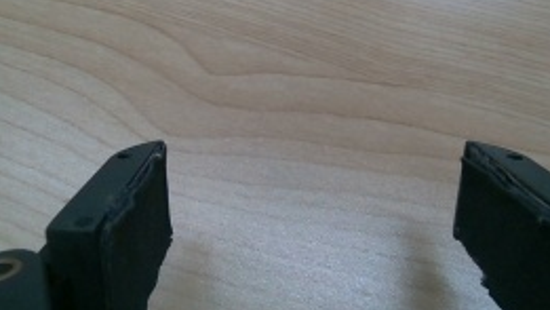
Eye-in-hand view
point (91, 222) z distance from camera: 0.067 m
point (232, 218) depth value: 0.123 m
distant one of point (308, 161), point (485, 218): Point (308, 161)
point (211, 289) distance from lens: 0.115 m
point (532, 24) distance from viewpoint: 0.154 m
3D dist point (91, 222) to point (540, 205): 0.071 m
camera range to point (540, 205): 0.075 m
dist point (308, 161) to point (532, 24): 0.093 m
